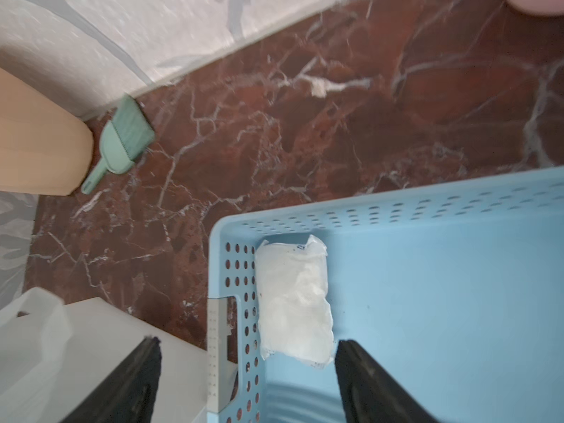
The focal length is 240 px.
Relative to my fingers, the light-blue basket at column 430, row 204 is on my right.
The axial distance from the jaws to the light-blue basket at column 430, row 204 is 94 mm.
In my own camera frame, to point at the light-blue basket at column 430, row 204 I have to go up.
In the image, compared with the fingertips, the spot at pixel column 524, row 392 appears lower.
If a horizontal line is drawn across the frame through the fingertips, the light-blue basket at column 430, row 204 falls above it.
